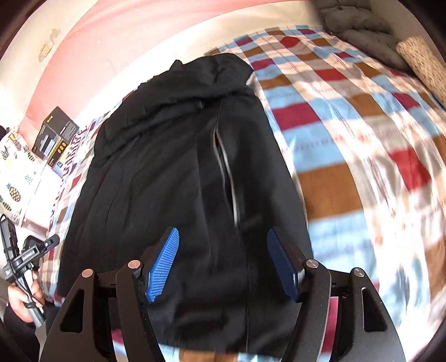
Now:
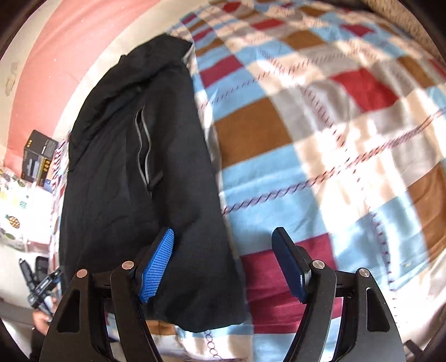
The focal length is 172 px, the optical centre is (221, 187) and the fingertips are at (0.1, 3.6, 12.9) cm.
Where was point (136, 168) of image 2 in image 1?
[221, 200]
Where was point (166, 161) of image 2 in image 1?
[270, 207]
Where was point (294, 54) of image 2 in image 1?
[361, 122]
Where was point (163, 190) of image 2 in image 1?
[261, 234]
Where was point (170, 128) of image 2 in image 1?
[267, 170]
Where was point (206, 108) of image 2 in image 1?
[287, 154]
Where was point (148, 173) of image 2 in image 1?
[237, 210]
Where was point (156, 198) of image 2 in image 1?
[250, 240]
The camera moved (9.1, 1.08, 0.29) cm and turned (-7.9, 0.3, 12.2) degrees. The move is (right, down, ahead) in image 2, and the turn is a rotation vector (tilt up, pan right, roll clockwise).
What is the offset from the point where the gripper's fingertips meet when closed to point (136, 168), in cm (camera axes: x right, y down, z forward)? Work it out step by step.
In image 1: (221, 200)
Lens distortion: too large to triangulate
Estimated depth ≈ 17.2 cm
Right of the camera ≈ -9.3 cm
Down from the camera ≈ -2.1 cm
Offset = (right, down, depth) - fingertips = (-9.3, -2.1, 17.2) - (0.1, 3.6, 12.9) = (-9.4, -5.7, 4.3) cm
Between the fingers? no
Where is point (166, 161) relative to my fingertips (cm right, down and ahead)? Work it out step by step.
In image 1: (270, 207)
Lens distortion: small
With the camera's turn undone = (270, 207) rotated by (7.9, -0.3, -12.2) degrees = (270, 173)
Disparity in x = 270 - 166 = 104 px
Pixels from centre = 270 - 221 = 49 px
Depth = (focal length * move right - pixels from centre * move ahead) / disparity = (172 * 9.1 - 49 * 0.29) / 104 = (1565.2 - 14.21) / 104 = 1550.99 / 104 = 14.9 cm
Right of the camera ≈ -5.0 cm
Down from the camera ≈ -2.4 cm
Offset = (right, down, depth) - fingertips = (-5.0, -2.4, 14.9) - (0.1, 3.6, 12.9) = (-5.1, -6.0, 2.0) cm
Between the fingers? no
